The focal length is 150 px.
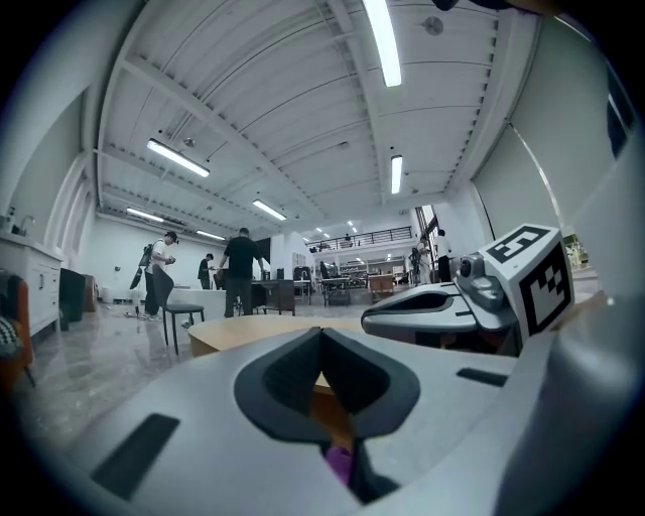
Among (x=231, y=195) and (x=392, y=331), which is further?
(x=231, y=195)

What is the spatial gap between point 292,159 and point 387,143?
174.0 centimetres

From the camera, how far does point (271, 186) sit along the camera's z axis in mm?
3301

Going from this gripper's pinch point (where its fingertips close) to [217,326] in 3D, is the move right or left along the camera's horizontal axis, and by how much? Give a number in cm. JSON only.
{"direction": "left", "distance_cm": 44.9}

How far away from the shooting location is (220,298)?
253.6cm

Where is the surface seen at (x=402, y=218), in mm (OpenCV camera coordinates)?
(2970, -1345, 5065)

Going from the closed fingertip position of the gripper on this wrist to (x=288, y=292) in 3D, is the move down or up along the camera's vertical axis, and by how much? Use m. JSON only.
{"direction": "down", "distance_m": 0.660}

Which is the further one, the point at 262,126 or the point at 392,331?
the point at 262,126

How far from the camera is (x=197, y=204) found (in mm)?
3400

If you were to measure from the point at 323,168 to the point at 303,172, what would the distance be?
1.338ft

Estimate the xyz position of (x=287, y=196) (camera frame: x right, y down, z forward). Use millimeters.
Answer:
(-850, -1522, 3720)

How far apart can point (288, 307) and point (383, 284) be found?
247.4 cm

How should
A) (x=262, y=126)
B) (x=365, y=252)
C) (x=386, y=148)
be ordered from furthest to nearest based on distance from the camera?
(x=365, y=252) > (x=386, y=148) > (x=262, y=126)

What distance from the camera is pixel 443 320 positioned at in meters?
0.102

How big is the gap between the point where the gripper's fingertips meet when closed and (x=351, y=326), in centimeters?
52.7

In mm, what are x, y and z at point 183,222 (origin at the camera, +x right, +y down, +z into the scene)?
(-4322, -1041, 3796)

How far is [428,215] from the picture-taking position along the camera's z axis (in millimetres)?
4969

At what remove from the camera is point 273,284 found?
265.7 centimetres

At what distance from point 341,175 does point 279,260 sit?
10.766 feet

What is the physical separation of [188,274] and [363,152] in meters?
5.749

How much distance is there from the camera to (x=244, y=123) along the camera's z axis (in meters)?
1.673

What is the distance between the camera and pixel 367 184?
3436 millimetres

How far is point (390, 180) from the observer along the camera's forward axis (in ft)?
10.645

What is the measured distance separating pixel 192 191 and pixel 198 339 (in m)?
3.850

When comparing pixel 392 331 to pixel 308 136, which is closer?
pixel 392 331

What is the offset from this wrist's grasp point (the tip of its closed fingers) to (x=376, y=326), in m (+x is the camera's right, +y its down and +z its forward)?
(0.047, 0.017, 0.027)

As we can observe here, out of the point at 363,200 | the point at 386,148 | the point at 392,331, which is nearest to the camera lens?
the point at 392,331
